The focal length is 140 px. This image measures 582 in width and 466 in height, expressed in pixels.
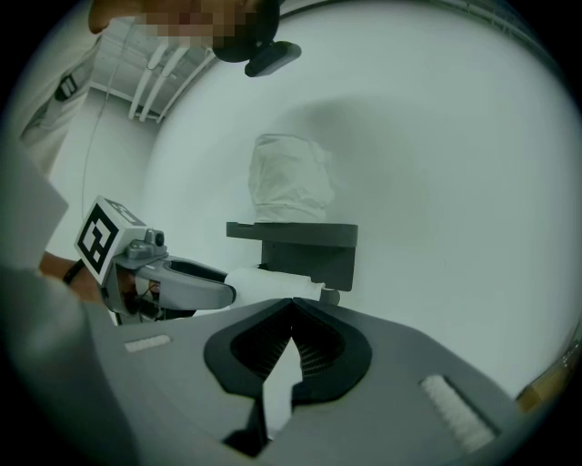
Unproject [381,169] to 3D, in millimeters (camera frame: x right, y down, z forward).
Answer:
(136, -93, 176)

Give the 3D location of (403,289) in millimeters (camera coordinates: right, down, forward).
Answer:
(161, 85, 158)

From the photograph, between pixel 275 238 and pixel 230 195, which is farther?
pixel 230 195

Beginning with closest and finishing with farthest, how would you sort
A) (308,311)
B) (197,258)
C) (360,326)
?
(360,326) → (308,311) → (197,258)

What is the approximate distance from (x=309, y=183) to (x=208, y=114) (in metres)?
0.62

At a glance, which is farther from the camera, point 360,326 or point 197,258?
point 197,258

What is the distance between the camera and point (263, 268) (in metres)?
0.25

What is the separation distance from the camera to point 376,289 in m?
0.17

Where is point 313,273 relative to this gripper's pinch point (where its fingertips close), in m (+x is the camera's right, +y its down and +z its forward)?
(0.041, 0.015, 0.109)

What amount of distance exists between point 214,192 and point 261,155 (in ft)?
0.86

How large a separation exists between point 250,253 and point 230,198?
0.457 feet

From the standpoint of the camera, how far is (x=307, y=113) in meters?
0.23

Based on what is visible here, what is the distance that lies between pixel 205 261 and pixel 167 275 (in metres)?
0.27

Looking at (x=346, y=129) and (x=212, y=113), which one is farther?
(x=212, y=113)

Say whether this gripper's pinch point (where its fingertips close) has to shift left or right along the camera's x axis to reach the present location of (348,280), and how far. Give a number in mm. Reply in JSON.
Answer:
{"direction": "right", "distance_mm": 92}

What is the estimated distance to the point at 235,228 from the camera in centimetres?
16.9

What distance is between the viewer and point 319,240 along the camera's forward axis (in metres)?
0.12

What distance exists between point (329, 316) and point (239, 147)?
1.242 feet

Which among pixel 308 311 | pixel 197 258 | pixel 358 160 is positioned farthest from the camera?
pixel 197 258

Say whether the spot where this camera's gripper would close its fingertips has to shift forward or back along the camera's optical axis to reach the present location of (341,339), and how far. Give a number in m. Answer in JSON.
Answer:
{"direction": "back", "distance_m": 0.053}

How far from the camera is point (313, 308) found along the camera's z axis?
85 millimetres

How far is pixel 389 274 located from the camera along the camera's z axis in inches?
6.64

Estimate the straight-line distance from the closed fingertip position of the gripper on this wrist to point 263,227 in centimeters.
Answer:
7.5

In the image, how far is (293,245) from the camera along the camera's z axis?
232 mm

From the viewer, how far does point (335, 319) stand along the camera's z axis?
6.9 cm

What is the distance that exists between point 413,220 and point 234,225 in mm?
247

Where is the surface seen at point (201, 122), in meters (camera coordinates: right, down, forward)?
(-0.386, -0.464, 0.429)
